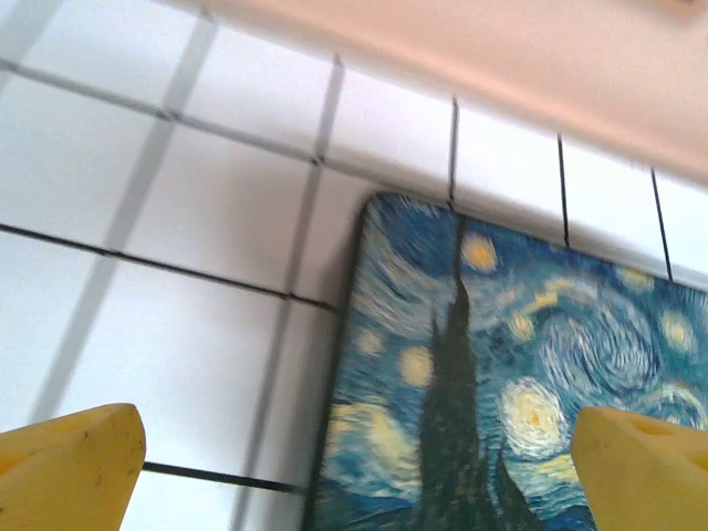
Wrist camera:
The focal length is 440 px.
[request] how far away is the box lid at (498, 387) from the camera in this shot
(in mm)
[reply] 180 millimeters
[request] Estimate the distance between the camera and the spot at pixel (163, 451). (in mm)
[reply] 212 millimeters
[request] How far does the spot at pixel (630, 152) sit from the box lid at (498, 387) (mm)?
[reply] 333 millimeters
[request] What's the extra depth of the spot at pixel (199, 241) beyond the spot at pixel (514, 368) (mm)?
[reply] 71 millimeters
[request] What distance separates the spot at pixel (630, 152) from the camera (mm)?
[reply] 399 millimeters
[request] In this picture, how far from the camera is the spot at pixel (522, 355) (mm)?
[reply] 188 millimeters
